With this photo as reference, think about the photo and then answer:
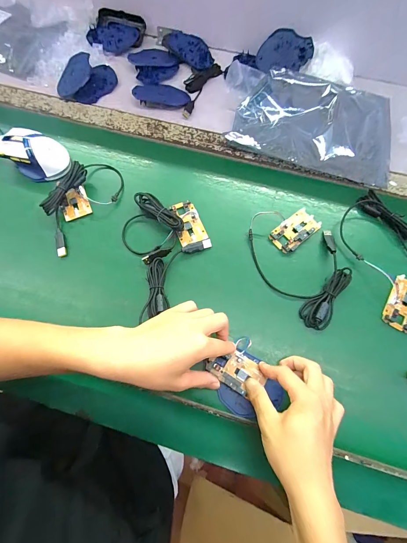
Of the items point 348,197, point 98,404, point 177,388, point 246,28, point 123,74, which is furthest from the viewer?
point 246,28

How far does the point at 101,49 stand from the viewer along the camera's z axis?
1.972 feet

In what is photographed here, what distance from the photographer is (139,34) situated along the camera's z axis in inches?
24.16

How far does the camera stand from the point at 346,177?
479 millimetres

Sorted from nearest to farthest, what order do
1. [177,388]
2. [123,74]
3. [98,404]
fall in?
[177,388] → [98,404] → [123,74]

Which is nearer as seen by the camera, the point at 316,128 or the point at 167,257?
the point at 167,257

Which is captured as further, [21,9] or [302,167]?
[21,9]

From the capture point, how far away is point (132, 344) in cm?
28.5

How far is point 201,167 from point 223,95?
0.168 meters

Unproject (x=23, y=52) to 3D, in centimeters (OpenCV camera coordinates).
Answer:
(-40.0, -48.6, 59.4)

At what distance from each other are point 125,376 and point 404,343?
1.240 ft

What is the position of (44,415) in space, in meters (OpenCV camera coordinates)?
(-0.246, 0.222, 0.412)

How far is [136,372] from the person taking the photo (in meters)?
0.274

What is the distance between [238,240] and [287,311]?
5.28 inches

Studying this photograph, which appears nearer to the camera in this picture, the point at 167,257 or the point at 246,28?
the point at 167,257

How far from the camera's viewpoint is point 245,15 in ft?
2.513

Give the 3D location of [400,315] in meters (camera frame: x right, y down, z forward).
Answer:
(0.287, 0.064, 0.389)

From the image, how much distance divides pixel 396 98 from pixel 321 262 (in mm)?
434

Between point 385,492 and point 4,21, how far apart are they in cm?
108.6

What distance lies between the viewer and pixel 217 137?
509mm

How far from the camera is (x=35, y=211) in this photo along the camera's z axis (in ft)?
1.508

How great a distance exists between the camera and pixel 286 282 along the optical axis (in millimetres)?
408
